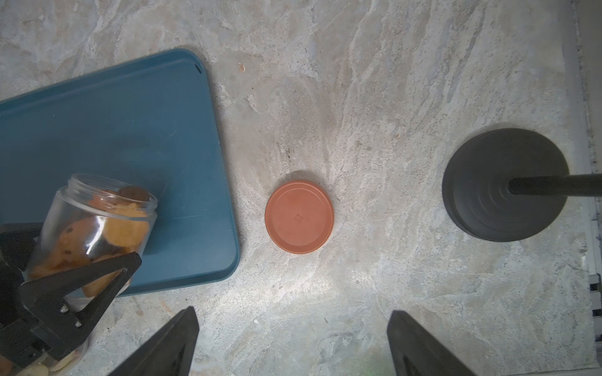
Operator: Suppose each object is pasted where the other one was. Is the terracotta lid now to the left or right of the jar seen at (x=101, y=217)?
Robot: Left.
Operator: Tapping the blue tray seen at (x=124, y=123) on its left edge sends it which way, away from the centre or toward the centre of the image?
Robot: Toward the centre.
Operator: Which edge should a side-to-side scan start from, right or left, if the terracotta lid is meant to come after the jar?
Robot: Left.
